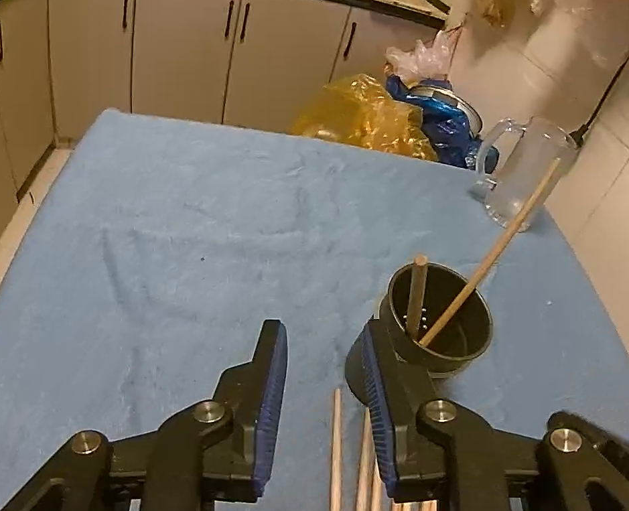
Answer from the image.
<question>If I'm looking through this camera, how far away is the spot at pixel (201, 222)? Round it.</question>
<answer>Maybe 41 cm.</answer>
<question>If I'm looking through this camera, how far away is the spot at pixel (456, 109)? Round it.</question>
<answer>Maybe 91 cm.</answer>
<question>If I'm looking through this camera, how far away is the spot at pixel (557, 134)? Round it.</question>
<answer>Maybe 47 cm.</answer>
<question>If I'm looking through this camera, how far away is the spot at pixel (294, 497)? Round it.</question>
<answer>Maybe 25 cm.</answer>
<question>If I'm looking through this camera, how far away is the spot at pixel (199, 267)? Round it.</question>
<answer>Maybe 37 cm.</answer>
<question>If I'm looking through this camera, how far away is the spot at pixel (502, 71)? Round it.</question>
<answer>Maybe 93 cm.</answer>
